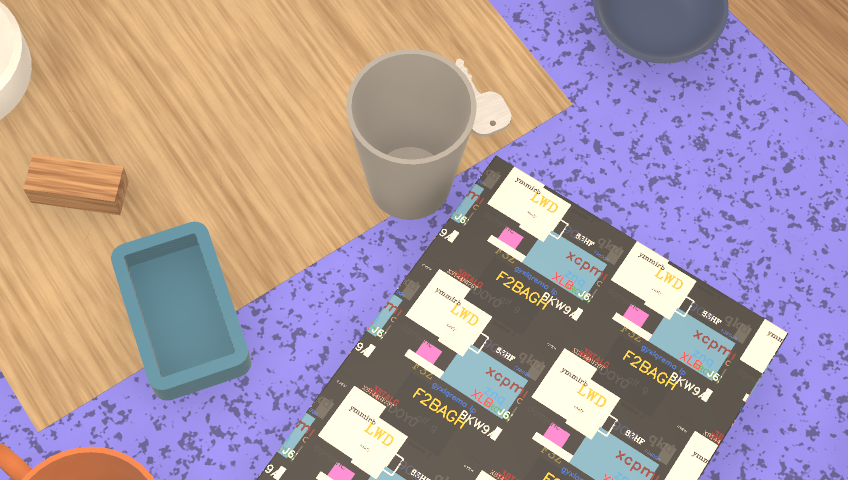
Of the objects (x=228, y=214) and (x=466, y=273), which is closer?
(x=466, y=273)

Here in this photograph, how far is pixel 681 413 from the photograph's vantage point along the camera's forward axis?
0.812 m

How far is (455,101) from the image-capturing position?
0.863 meters

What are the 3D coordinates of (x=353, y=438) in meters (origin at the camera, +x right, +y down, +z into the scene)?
(-0.038, 0.107, 0.803)

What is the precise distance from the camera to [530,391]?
32.11 inches

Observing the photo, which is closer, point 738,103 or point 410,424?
point 410,424

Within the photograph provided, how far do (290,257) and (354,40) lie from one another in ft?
0.515

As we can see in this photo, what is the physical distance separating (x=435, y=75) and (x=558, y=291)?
14.4cm

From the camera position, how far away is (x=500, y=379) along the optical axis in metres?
0.818

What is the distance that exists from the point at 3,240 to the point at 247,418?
0.622 ft

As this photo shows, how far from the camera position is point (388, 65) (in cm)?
85.1

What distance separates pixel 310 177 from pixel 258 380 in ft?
0.442

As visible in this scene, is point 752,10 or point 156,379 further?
point 752,10

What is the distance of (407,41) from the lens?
96.5 centimetres

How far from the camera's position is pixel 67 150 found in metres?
0.930

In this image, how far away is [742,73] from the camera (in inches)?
37.82

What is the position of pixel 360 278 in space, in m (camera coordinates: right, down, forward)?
(-0.038, 0.023, 0.900)
